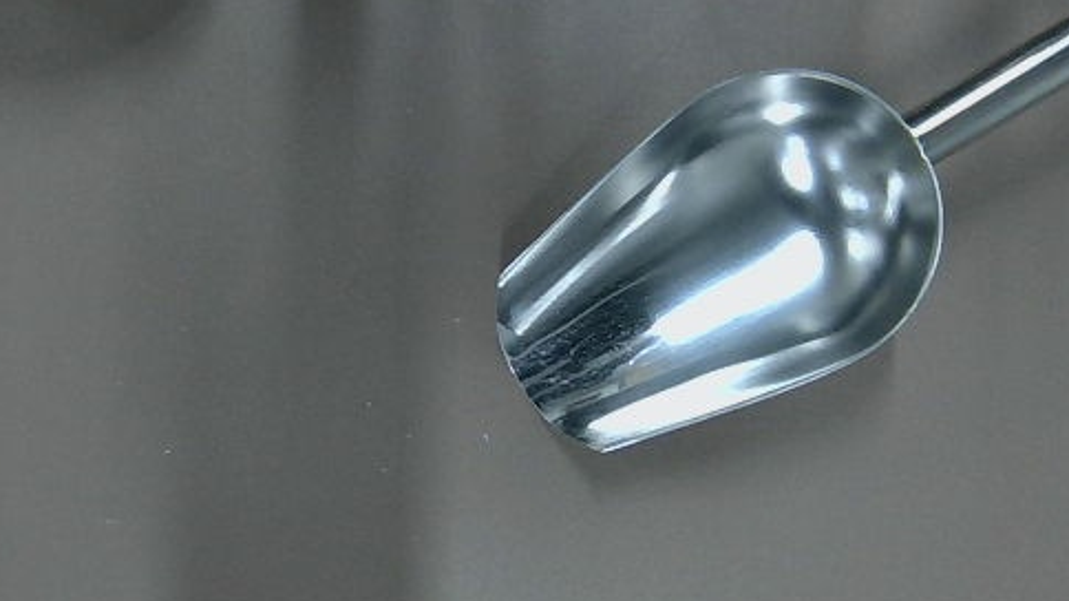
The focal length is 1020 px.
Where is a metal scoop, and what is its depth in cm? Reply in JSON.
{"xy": [729, 255], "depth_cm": 33.9}
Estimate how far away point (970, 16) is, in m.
0.363
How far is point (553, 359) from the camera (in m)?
0.355
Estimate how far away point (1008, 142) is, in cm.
36.1
